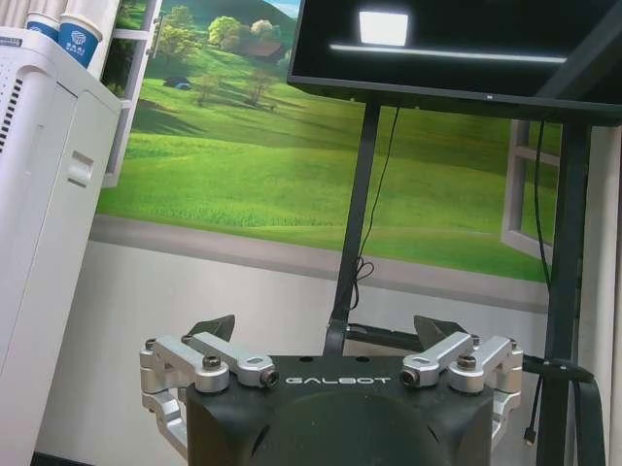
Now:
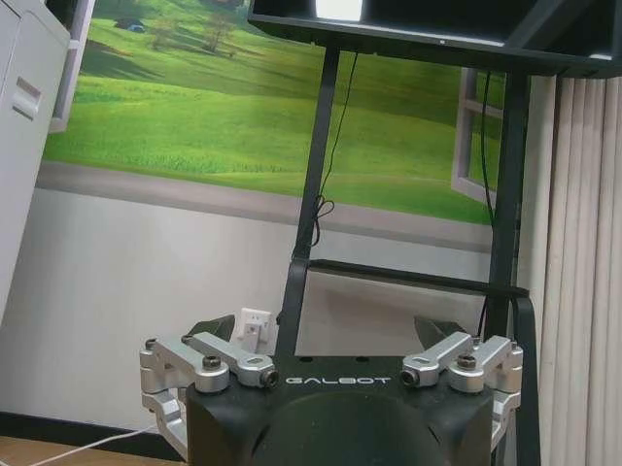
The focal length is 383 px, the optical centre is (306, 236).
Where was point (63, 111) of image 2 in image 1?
[115, 167]
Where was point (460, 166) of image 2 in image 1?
[511, 218]
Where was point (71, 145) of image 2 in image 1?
[121, 199]
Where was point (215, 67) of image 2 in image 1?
[256, 121]
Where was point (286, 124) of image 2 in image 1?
[326, 176]
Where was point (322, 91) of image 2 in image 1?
[362, 145]
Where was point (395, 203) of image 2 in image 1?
[439, 258]
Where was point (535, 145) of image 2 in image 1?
[597, 198]
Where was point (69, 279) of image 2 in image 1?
[116, 329]
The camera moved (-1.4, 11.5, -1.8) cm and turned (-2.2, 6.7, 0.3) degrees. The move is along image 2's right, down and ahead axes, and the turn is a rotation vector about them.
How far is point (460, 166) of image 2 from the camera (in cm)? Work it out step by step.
Match in image 1: (511, 218)
Lens distortion: small
Without the rotation = (511, 218) rotated by (2.2, -6.7, -0.3) degrees = (457, 204)
Shift in y = 204 - 166 = 38 px
Pixels from centre = 204 - 236 = -32 px
Depth = (focal length · move down - pixels from centre · move ahead) / shift = (383 · 11.5 - (-32) · (-1.8)) / 38 = (4404.5 - 57.6) / 38 = 4346.9 / 38 = 114.4 cm
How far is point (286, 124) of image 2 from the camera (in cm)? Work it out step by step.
Match in image 1: (326, 176)
Lens distortion: small
Without the rotation = (326, 176) rotated by (2.2, -6.7, -0.3) degrees = (281, 161)
Shift in y = 161 - 124 = 37 px
Pixels from centre = 161 - 236 = -75 px
Depth = (focal length · move down - pixels from centre · move ahead) / shift = (383 · 11.5 - (-75) · (-1.8)) / 37 = (4404.5 - 135) / 37 = 4269.5 / 37 = 115.4 cm
